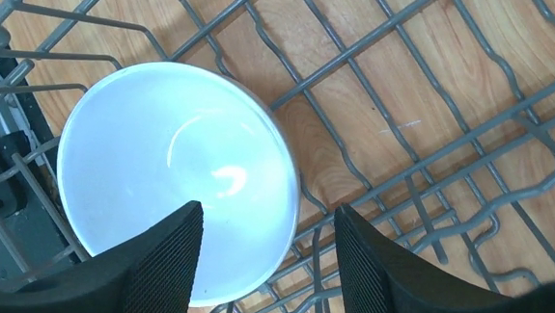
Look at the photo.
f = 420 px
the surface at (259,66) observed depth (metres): 0.235
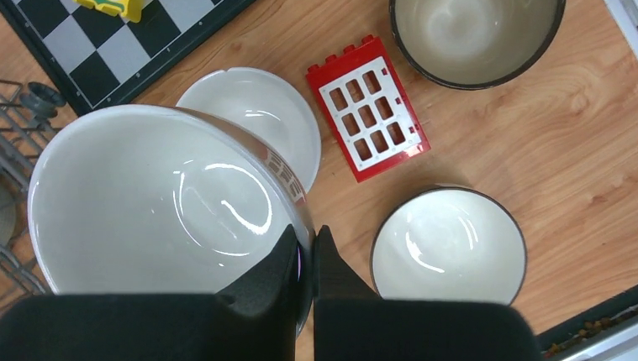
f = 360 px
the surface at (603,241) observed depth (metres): 0.305
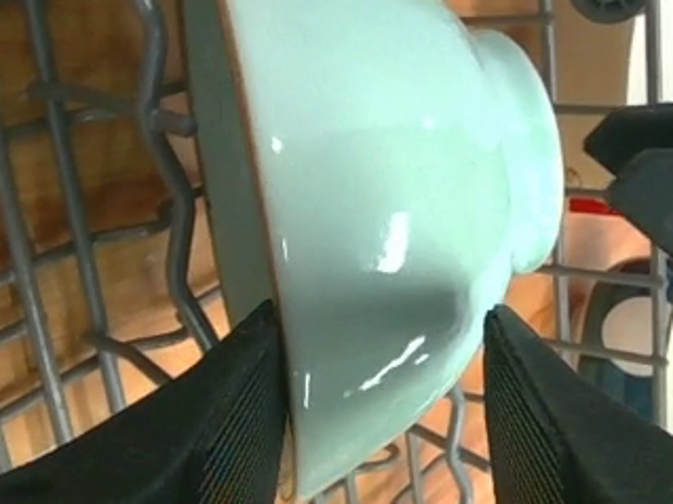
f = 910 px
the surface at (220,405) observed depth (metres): 0.100
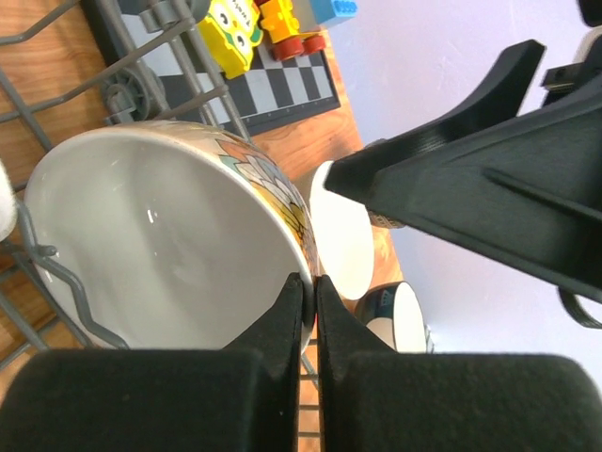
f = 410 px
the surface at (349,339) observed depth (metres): 0.085
